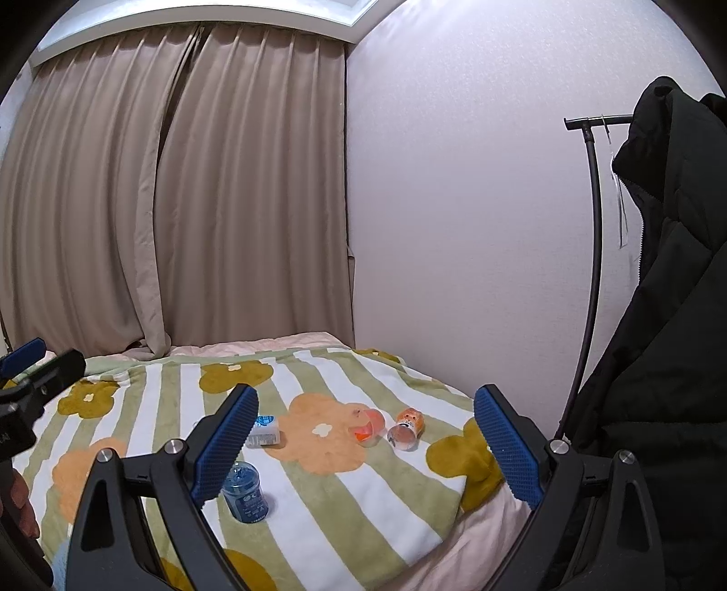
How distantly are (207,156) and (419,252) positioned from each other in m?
1.064

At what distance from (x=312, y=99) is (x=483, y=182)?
113.5 cm

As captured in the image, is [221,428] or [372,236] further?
[372,236]

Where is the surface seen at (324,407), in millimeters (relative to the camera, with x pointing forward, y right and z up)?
(653, -101, -237)

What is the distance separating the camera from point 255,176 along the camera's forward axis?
1170 mm

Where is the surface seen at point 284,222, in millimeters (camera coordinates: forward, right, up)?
(1289, -399, 433)

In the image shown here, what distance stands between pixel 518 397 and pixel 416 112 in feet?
3.522

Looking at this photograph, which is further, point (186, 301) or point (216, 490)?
point (186, 301)

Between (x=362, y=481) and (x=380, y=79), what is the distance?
1.567 meters

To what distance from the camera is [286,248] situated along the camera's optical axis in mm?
1320

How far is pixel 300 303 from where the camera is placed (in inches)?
55.32

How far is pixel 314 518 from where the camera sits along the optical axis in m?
0.327

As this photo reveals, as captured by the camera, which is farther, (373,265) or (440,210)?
(373,265)

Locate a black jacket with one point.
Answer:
(673, 364)

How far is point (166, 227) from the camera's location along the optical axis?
97.9 cm

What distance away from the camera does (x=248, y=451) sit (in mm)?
482

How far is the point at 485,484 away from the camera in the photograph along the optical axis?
0.376 meters

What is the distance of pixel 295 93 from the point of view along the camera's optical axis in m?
1.160
